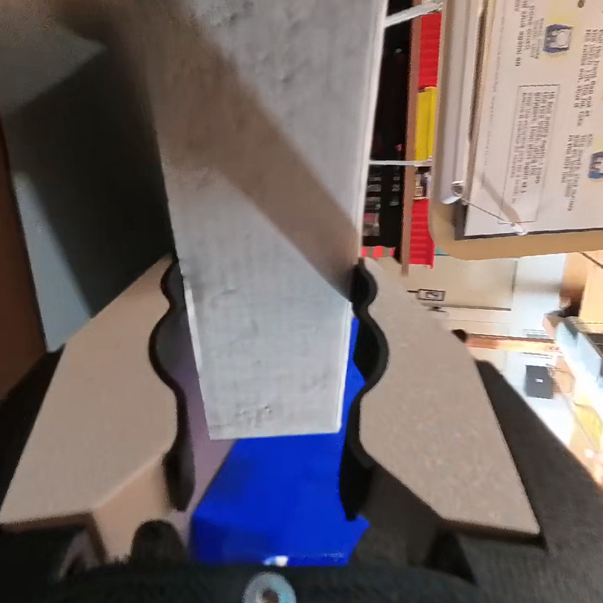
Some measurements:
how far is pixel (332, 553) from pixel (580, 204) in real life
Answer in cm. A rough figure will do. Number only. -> 43
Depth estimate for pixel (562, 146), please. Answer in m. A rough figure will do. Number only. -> 0.44
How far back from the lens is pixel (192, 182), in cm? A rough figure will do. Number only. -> 11
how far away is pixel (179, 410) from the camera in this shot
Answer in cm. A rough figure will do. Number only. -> 8
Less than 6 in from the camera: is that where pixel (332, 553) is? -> No.
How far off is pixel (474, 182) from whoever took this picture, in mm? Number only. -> 439
